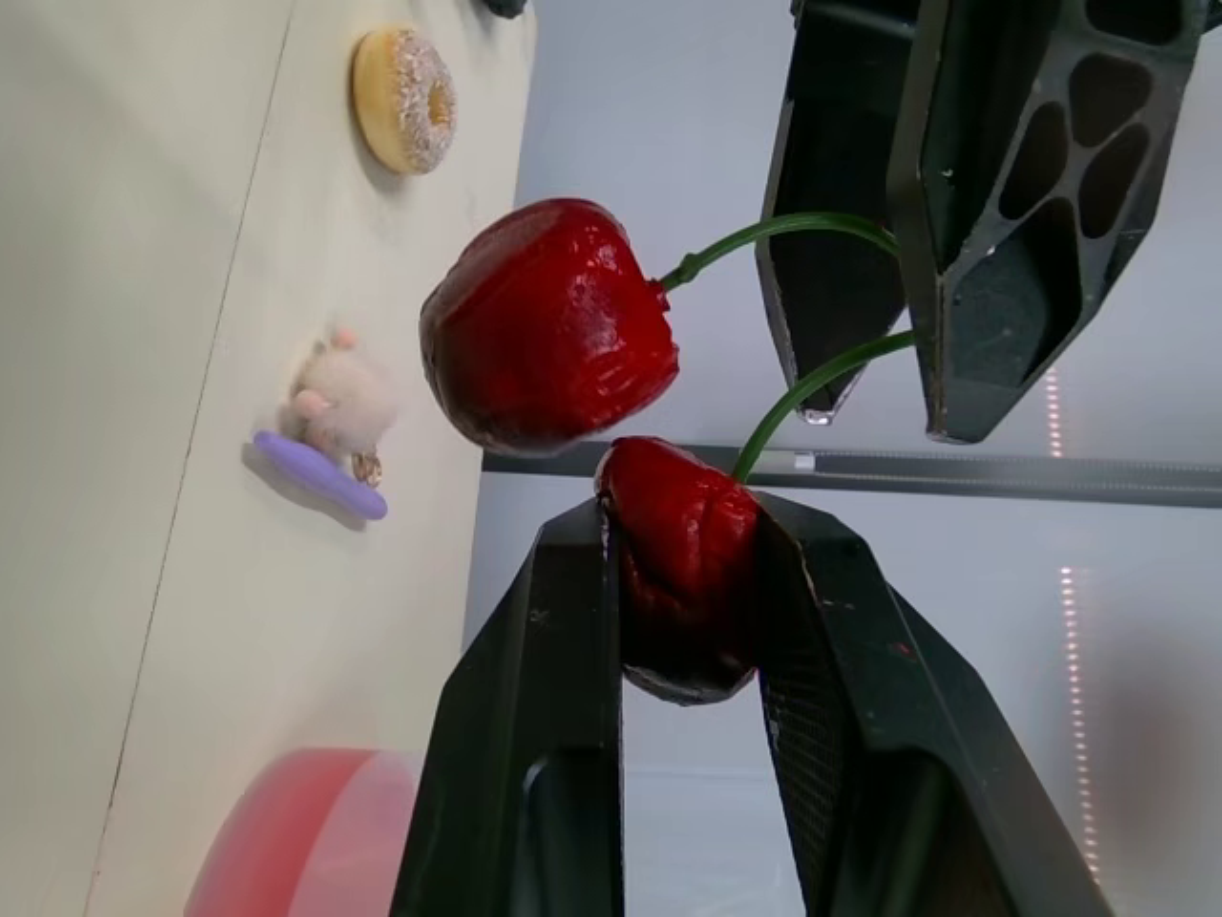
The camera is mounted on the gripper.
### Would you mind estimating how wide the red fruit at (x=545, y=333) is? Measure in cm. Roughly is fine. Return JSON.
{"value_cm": 3}

